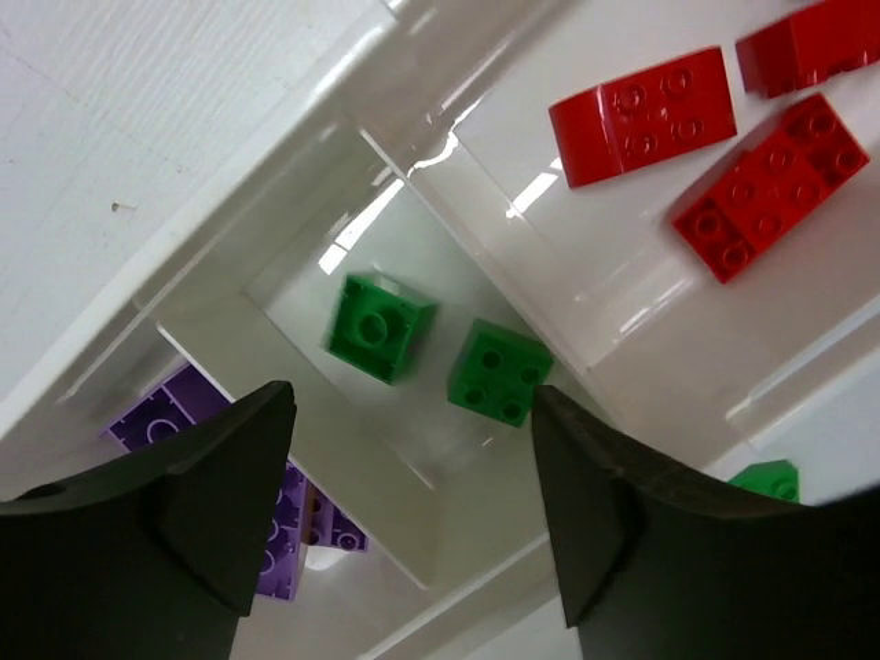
<question>In a mirror-image copy of the picture, is the green lego @ (x=380, y=329) farther right than the red lego @ (x=646, y=117)?</question>
<answer>Yes.</answer>
<question>If the red lego @ (x=646, y=117) were slid straight toward the green lego @ (x=380, y=329), would it move left or right across the image?</question>
<answer>Left.</answer>
<question>Measuring distance in pixels from the image's bottom edge, which of the red lego @ (x=646, y=117) or the green lego @ (x=380, y=329) is farther?</question>
<answer>The red lego.</answer>
